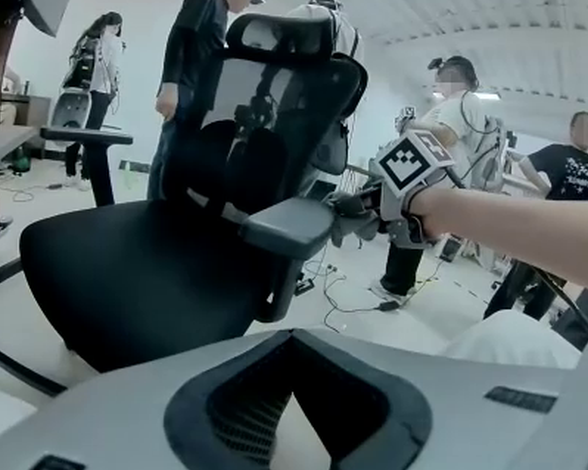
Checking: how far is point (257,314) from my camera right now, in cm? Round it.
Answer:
Approximately 42 cm.
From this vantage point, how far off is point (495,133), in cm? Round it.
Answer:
Around 84 cm.
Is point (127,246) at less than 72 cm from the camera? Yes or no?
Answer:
yes
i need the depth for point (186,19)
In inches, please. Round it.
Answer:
Its depth is about 26 in.
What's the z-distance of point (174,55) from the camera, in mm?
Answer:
Roughly 754 mm.
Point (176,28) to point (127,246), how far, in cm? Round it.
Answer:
The distance is about 99 cm.
